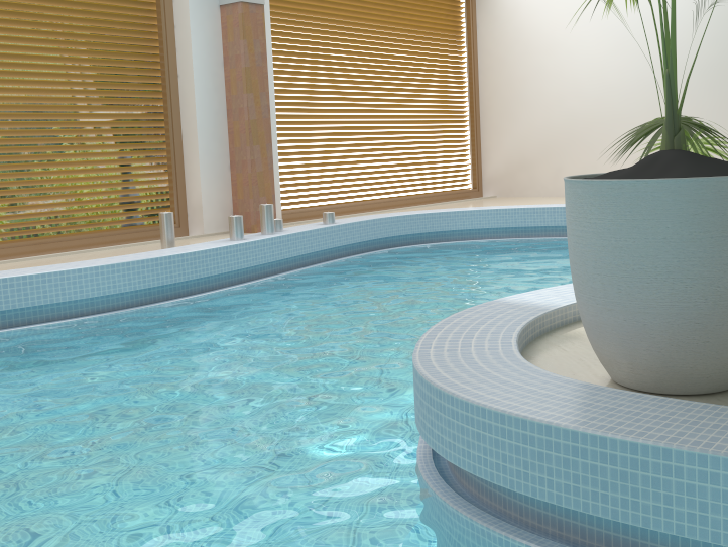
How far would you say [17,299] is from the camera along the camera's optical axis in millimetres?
5680

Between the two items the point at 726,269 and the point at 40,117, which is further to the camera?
the point at 40,117

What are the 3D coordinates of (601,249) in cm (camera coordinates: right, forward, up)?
(68, 254, 7)

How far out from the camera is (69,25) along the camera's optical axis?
7899 millimetres

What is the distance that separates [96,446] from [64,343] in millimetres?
2037

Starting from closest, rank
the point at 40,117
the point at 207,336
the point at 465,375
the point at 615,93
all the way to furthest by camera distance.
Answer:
the point at 465,375, the point at 207,336, the point at 40,117, the point at 615,93

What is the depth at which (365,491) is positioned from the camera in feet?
8.88

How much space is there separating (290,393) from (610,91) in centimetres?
875

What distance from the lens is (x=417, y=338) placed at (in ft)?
15.7

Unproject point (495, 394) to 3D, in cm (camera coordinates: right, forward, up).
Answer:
(36, 244, -33)

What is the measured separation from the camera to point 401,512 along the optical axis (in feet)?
8.34

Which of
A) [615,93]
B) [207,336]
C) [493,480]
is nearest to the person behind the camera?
[493,480]

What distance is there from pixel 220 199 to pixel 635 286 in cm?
666

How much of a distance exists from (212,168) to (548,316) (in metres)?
5.66

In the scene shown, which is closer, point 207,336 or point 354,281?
point 207,336

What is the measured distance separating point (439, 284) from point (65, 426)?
3541 millimetres

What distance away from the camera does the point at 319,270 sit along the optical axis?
25.3 feet

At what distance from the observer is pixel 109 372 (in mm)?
4418

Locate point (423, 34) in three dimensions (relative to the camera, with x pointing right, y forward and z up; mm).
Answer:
(814, 11997, 3239)

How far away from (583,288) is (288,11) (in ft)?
26.5

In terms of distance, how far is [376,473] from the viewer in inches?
112

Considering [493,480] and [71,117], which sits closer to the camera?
[493,480]

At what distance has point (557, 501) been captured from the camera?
2185 mm
